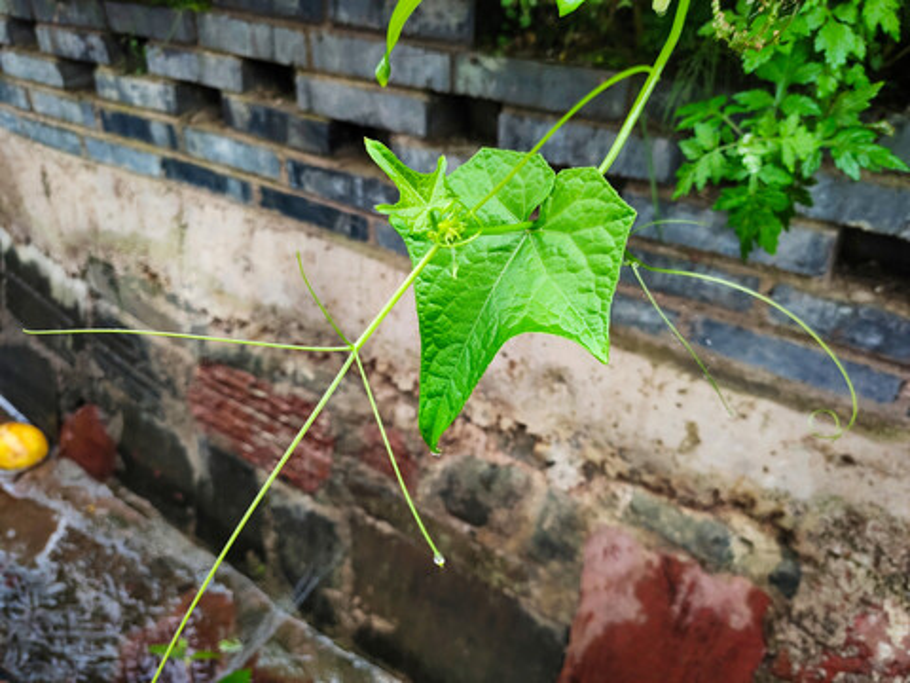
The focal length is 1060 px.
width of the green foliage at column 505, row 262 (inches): 5.3
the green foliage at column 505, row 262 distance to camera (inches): 19.4
